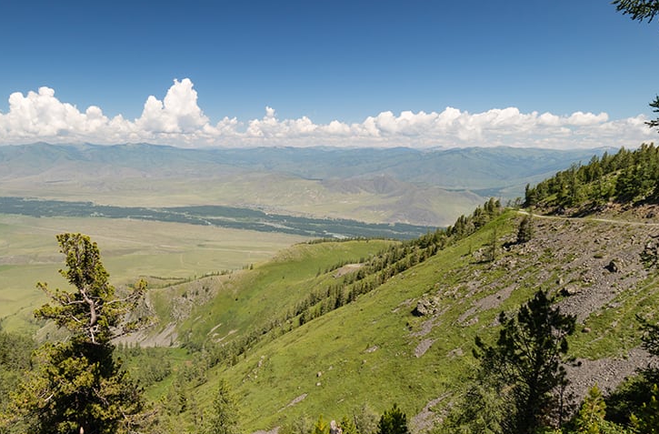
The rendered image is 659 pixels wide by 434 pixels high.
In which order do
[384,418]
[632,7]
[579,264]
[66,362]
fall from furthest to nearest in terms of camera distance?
[579,264]
[384,418]
[66,362]
[632,7]

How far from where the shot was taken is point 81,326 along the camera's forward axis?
61.9 ft

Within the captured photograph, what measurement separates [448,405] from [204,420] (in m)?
35.8

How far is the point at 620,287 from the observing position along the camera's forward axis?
55.3 m

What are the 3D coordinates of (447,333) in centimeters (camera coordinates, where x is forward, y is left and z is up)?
(6986, -2438, -2399)

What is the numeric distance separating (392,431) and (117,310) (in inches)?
894

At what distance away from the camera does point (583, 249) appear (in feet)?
232

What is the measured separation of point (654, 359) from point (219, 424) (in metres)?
52.2

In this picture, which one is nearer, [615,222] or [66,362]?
[66,362]

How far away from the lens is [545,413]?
2243 centimetres

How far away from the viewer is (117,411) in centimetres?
1940

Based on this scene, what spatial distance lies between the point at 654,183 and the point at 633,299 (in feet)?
141

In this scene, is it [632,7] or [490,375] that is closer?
[632,7]

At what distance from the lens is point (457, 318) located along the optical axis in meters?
72.4

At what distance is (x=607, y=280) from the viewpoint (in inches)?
2293

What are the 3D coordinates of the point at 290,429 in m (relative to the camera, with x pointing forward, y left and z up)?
(61.64, 7.16, -38.87)

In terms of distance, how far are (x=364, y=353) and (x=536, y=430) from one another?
62871mm

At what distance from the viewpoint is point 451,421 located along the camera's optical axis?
28.4 m

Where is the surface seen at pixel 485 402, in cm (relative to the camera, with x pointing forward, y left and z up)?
(2492, -1147, -1361)

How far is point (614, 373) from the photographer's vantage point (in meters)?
42.3

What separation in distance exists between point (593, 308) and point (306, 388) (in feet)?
192

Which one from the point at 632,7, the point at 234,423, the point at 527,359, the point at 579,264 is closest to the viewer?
the point at 632,7

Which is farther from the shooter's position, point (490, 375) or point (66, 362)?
point (490, 375)
